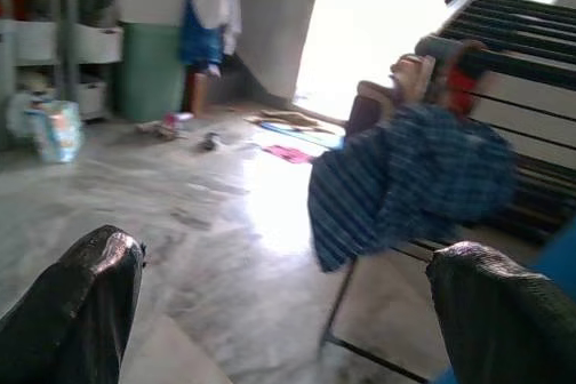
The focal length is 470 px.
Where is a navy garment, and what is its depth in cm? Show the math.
Location: (430, 172)
Endpoints: (308, 206), (509, 147)
Apparent span = sqrt((509 - 308)^2 + (206 - 147)^2) = 209 px
Physical span: about 28.9 cm
Distance from the camera = focal length * physical span / apparent span = 470 * 28.9 / 209 = 65.0 cm
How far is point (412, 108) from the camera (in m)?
0.646
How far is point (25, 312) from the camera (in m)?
0.067
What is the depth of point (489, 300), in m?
0.080
